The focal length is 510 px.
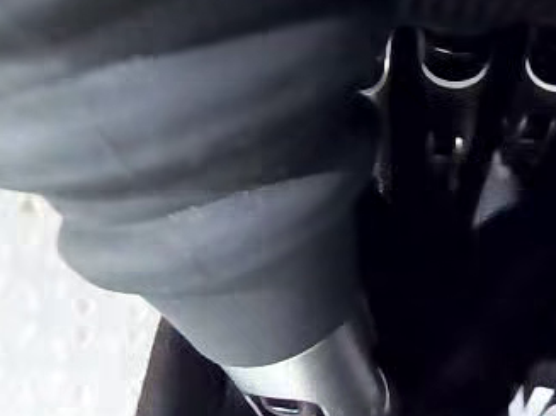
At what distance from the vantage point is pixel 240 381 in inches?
2.87

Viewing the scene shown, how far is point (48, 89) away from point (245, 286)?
26 millimetres

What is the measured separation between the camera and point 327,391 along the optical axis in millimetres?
71

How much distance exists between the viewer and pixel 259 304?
0.199 ft

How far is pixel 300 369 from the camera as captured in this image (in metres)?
0.07

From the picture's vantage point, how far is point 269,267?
0.190 feet

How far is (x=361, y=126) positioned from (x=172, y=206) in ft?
0.07

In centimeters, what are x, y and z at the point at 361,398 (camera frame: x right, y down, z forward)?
(1.2, 2.8, 7.3)

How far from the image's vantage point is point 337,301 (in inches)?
2.52

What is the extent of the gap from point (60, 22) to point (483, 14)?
0.150ft

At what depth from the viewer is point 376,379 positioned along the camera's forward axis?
2.89 inches

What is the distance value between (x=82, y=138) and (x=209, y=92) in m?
0.01

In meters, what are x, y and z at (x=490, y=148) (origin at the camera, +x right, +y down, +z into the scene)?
(0.037, -0.010, 0.089)

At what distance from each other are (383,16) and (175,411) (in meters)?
0.07

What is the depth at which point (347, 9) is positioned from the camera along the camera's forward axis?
50 millimetres

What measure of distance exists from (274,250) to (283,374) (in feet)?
0.07

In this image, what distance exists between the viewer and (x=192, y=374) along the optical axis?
88 millimetres

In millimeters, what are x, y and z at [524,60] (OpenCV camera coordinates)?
(37, -22, 77)
